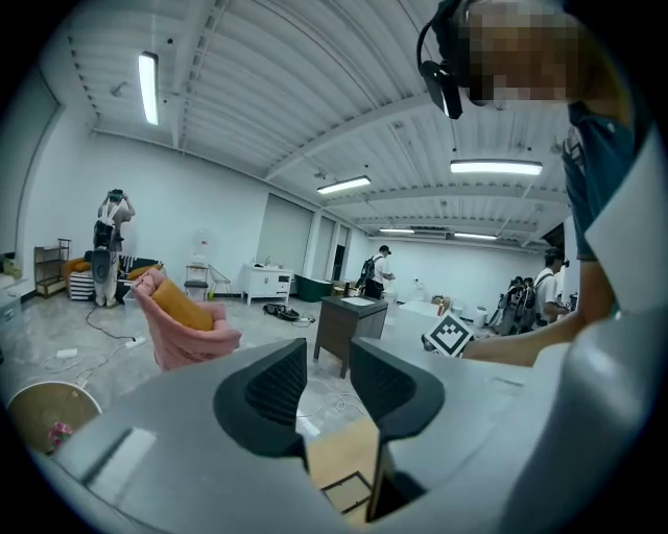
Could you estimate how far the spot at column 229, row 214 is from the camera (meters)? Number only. 3.147
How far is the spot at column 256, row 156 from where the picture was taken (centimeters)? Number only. 276.3
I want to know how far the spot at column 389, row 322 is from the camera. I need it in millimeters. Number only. 3821
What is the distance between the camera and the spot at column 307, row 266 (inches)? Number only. 202.8
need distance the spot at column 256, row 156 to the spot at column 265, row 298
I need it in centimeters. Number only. 345.6
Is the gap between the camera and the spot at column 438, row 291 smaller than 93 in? No.
